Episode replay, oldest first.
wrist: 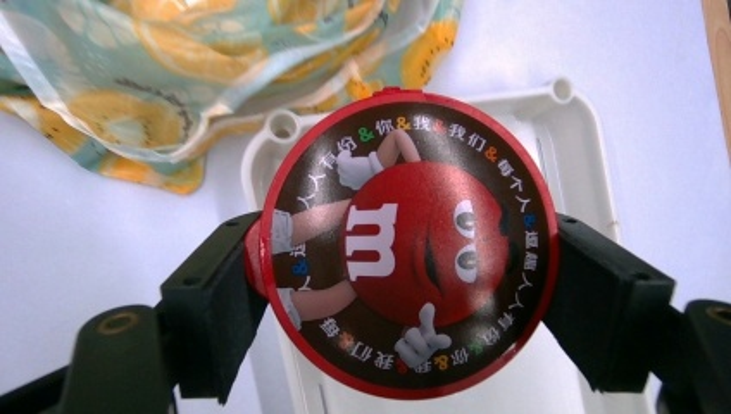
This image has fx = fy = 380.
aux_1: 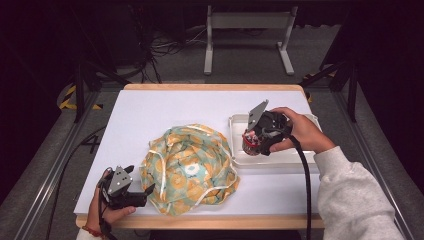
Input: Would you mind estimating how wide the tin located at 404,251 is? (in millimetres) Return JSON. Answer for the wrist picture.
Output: {"value_mm": 63}
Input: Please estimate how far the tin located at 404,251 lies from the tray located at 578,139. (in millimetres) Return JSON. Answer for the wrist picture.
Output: {"value_mm": 207}
